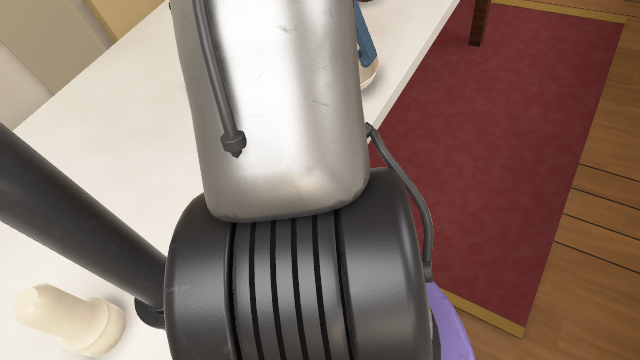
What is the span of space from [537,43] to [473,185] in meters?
0.959

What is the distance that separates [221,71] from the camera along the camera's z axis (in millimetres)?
190

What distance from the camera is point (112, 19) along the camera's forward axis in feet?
5.507

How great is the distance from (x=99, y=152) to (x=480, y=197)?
1375 millimetres

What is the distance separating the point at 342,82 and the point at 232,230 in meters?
0.100

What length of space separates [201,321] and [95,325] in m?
0.663

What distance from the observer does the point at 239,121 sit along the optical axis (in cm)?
19.6

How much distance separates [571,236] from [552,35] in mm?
1160

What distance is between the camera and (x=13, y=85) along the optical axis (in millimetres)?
1515

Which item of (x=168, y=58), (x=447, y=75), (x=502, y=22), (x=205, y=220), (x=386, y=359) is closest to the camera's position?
(x=386, y=359)

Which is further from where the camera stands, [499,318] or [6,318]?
[499,318]

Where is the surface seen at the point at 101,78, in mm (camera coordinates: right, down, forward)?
(-709, -329, 1280)

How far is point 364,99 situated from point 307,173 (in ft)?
2.839

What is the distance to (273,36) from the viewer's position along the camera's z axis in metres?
0.189

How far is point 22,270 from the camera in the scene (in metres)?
0.911

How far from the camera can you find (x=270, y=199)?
0.661 ft

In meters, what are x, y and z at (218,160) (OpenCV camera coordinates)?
(-0.052, -0.010, 0.204)

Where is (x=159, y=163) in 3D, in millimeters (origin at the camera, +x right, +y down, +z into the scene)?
(-417, -43, 1025)

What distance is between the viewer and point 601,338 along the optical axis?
1.271m

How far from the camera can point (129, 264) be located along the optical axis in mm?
370

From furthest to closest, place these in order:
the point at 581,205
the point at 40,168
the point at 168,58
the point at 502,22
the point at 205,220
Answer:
the point at 502,22, the point at 581,205, the point at 168,58, the point at 40,168, the point at 205,220

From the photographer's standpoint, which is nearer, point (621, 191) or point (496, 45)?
point (621, 191)

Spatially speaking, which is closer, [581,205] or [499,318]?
[499,318]
